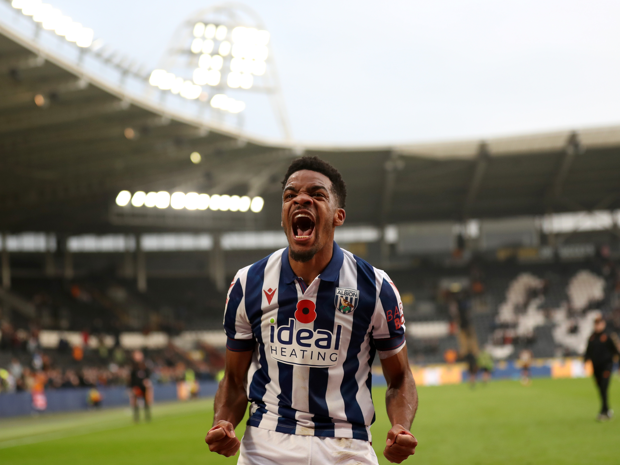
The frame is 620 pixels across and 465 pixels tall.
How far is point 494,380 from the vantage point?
3837cm

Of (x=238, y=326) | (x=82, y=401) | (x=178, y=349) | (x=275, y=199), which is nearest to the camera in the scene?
(x=238, y=326)

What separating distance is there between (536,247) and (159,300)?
26740mm

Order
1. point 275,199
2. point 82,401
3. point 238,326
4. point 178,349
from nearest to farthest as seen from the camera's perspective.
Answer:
point 238,326 < point 82,401 < point 178,349 < point 275,199

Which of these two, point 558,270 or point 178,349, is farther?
point 558,270

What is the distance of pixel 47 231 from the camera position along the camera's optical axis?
158 ft

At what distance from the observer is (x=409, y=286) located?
5123 cm

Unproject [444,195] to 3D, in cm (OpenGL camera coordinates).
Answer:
(938, 255, -5090)

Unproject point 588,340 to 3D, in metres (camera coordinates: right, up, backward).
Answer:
(5.40, -2.09, -14.13)

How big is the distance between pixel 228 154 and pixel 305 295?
36.8 metres

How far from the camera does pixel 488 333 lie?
150 ft

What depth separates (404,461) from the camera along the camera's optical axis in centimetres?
1008

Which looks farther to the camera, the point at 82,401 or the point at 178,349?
the point at 178,349

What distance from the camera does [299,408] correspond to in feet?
10.9

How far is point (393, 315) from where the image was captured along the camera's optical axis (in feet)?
11.3

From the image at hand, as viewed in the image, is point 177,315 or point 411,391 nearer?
point 411,391

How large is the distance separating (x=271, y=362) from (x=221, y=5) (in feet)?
148

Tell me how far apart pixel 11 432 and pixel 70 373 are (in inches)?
408

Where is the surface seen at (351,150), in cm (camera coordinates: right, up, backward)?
(238, 474, -4214)

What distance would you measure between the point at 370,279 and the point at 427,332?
44.3 m

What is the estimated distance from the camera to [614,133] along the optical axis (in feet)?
137

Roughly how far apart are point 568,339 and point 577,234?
12387 mm

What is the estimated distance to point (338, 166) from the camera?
43949 millimetres
